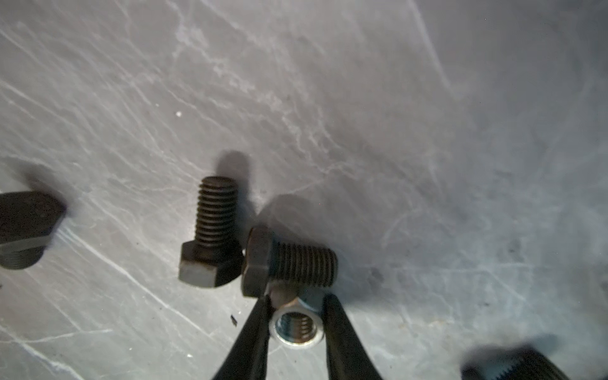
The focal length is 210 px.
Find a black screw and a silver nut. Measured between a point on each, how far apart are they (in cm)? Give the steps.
Black screw: at (298, 264), depth ≈ 7.5 cm
Silver nut: at (296, 321), depth ≈ 8.8 cm
Difference in the image plane ≈ 2.6 cm
Depth difference = 8.8 − 7.5 = 1.3 cm
Total distance = √(difference in the image plane² + depth difference²) = √(2.6² + 1.3²) = 2.9 cm
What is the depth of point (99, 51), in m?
0.073
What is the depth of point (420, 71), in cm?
6.5
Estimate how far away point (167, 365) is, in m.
0.124
